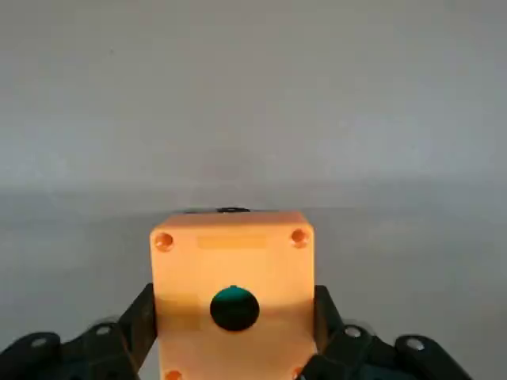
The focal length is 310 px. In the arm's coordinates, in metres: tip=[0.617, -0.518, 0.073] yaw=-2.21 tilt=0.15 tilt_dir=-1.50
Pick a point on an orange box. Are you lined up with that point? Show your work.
Orange box: pixel (207, 255)
Going straight down, the gripper lands at: (238, 293)
Offset right in the picture: about -0.014 m
Offset up in the picture: about 0.026 m
Picture right, in the arm's axes = (cos(yaw), sin(yaw)) = (cos(-2.21), sin(-2.21)) = (-0.597, -0.803)
Picture up, in the arm's axes = (-sin(yaw), cos(yaw)) = (0.803, -0.597)
Move = offset right * picture right + offset up * picture up = -0.014 * (-0.597, -0.803) + 0.026 * (0.803, -0.597) = (0.029, -0.004) m
Goal = tip + move = (0.617, -0.518) + (0.029, -0.004) = (0.646, -0.522) m
Length of the move = sqrt(0.029^2 + (-0.004)^2) = 0.029 m
Lined up (within 0.02 m)? 0.029 >= 0.02, so no
